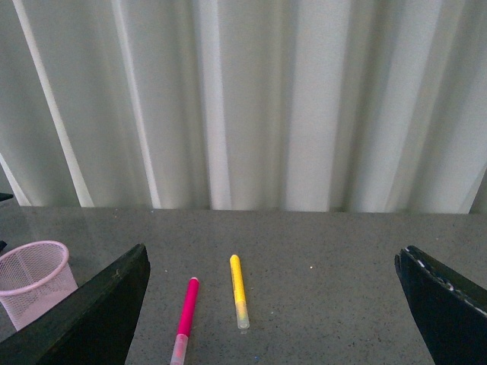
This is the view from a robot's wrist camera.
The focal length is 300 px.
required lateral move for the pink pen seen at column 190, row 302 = left
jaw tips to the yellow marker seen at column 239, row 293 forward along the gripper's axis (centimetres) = 22.5
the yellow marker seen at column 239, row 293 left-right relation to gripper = left
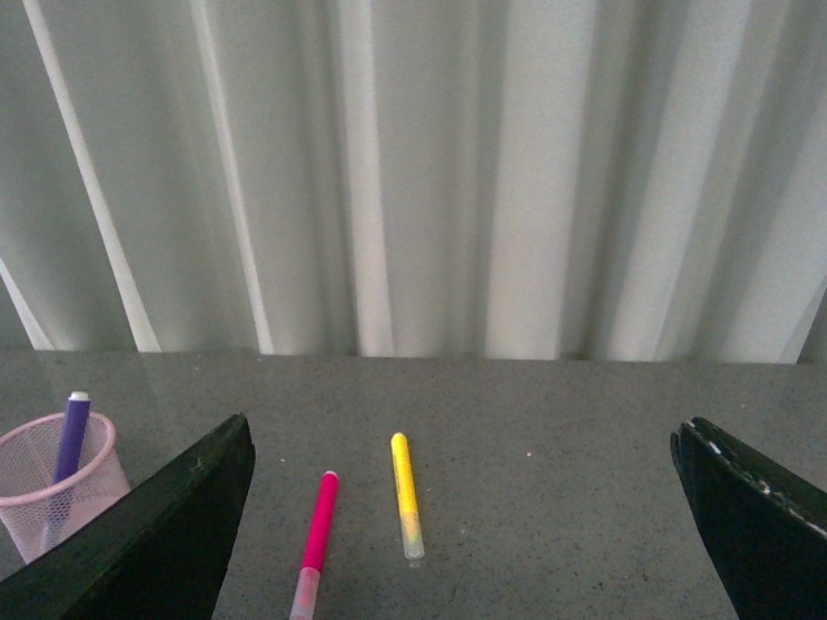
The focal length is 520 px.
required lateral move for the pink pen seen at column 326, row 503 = left
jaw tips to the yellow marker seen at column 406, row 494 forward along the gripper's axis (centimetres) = 22.9
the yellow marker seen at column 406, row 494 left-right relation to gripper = left
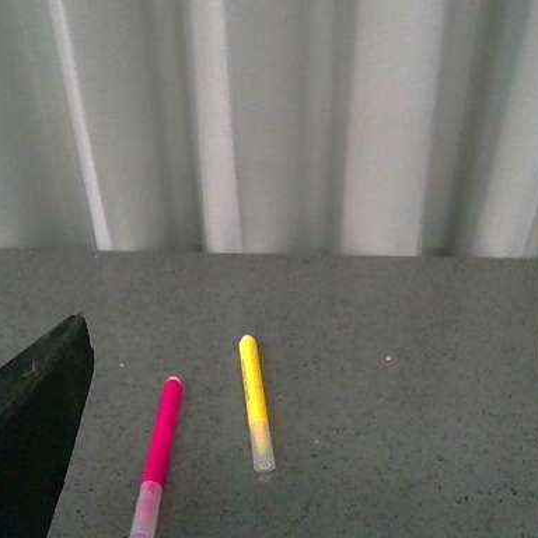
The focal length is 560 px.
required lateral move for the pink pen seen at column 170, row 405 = left
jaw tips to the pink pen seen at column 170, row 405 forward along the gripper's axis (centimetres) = 23.0
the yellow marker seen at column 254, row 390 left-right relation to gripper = left
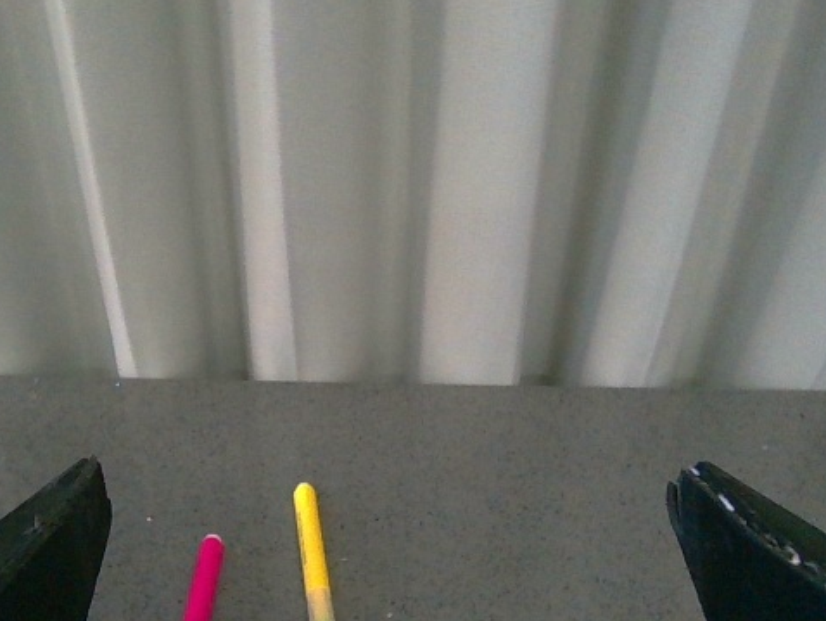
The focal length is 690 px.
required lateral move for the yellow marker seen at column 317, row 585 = left
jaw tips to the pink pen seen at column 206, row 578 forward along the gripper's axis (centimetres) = 22.2
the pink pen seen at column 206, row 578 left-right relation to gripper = left
